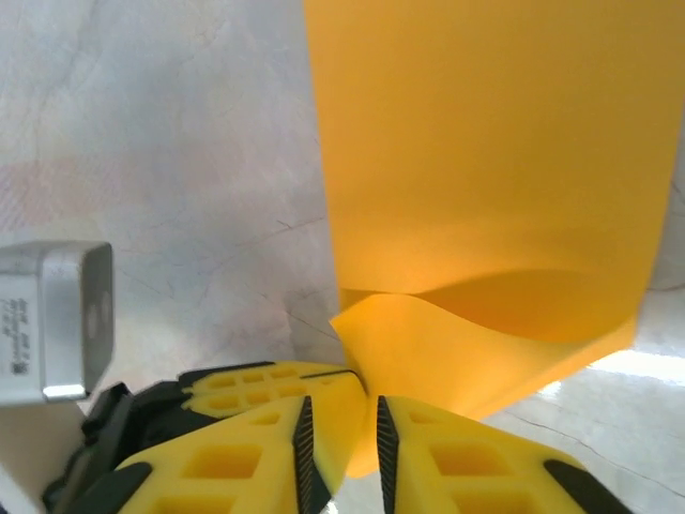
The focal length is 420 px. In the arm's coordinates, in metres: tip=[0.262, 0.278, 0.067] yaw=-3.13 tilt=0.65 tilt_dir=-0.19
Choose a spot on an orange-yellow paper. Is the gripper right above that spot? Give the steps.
Orange-yellow paper: at (500, 134)
Going straight down, the gripper lands at: (448, 320)
Error right in the picture ~ 0.010 m
Error up in the picture ~ 0.057 m
Picture right, in the arm's axes = (cos(yaw), sin(yaw)) = (cos(-3.13), sin(-3.13)) = (-1.000, -0.012)
Picture up, in the arm's axes = (-sin(yaw), cos(yaw)) = (0.012, -1.000)
Move = error right * picture right + error up * picture up = 0.010 * (-1.000, -0.012) + 0.057 * (0.012, -1.000) = (-0.009, -0.057) m
Target = tip + move = (0.262, 0.278) + (-0.009, -0.057) = (0.253, 0.221) m
Distance to move = sqrt((-0.009)**2 + (-0.057)**2) = 0.058 m
Lined up (within 0.02 m)? 0.058 >= 0.02, so no
